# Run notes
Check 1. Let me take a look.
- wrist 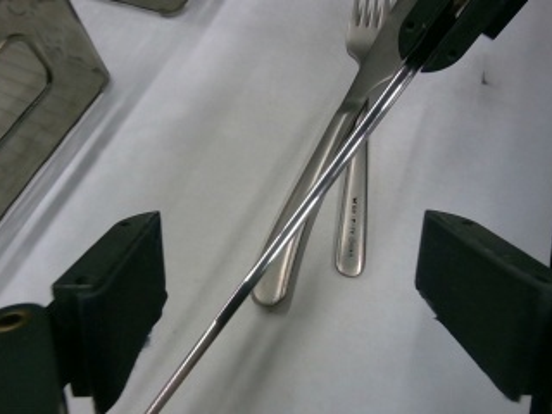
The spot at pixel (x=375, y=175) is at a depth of 7.6 inches.
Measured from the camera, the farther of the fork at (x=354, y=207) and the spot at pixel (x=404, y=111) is the spot at pixel (x=404, y=111).
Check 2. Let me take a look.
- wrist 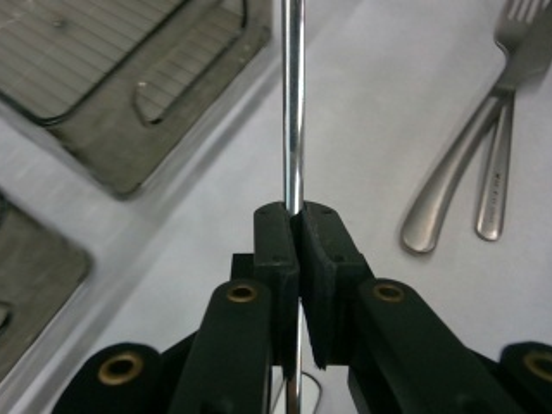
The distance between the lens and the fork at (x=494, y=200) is 8.0 inches.
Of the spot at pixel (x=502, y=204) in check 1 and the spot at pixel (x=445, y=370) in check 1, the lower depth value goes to the spot at pixel (x=445, y=370) in check 1.
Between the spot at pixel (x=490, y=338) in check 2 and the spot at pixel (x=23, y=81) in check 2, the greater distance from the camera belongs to the spot at pixel (x=23, y=81) in check 2.
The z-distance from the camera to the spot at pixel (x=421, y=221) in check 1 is 7.2 inches.
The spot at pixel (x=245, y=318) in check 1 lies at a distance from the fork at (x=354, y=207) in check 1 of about 2.9 inches.
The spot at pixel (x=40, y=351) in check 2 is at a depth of 6.8 inches.
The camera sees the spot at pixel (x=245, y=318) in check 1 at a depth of 6.5 inches.
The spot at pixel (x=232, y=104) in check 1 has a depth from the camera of 8.4 inches.
